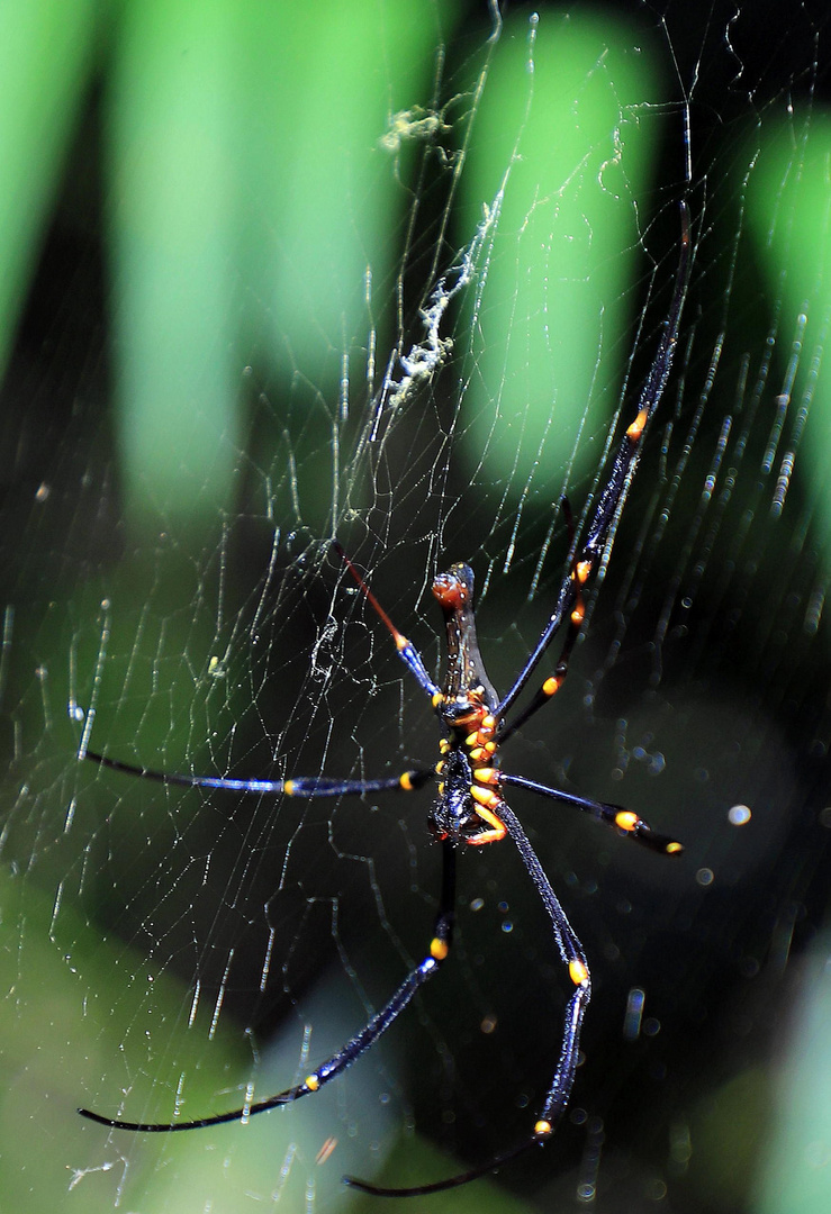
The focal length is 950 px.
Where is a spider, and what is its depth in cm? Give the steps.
Location: (471, 786)
Edge pixels: (348, 1179), (683, 202)
Size in pixels = √((683 − 348)² + (1179 − 202)²) = 1033 px
Real size ≈ 13.0 cm
Distance = focal length × real size / size in pixels = 950 × 13.0 / 1033 = 12.0 cm
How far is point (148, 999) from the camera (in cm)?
10.6
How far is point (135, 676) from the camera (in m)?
0.128
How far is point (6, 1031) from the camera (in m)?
0.121
